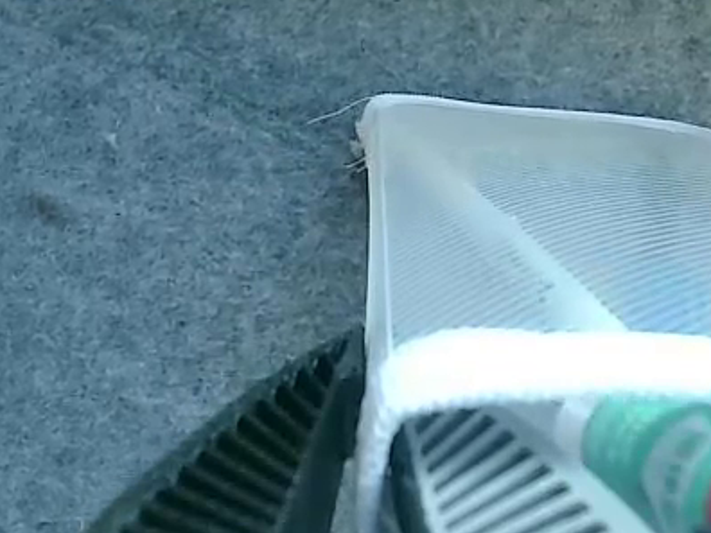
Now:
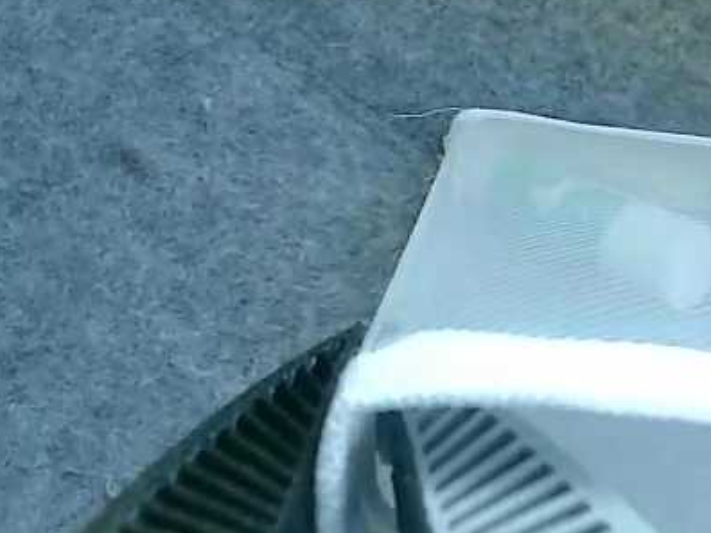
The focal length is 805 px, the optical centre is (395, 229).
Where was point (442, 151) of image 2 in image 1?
[358, 141]
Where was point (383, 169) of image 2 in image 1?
[294, 169]
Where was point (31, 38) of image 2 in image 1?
out of view
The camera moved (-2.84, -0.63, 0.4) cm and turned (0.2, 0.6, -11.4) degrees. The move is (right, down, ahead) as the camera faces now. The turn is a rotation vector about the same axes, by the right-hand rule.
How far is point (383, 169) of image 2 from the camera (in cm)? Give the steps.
Match in image 1: (294, 169)
Lens distortion: small
With the camera's turn undone = (294, 169) rotated by (-0.2, -0.6, 11.4) degrees = (299, 152)
Shift in x = 299 - 383 = -84 px
Pixels from centre = 299 - 395 = -96 px
Depth = (focal length * move right - pixels from centre * move ahead) / shift = (805 * (-2.84) - (-96) * 0.4) / (-84) = (-2286.2 - (-38.4)) / (-84) = -2247.8 / (-84) = 26.8 cm
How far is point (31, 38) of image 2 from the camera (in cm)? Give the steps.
Match in image 1: out of view, so can't triangulate
Estimated depth ≈ 27.0 cm
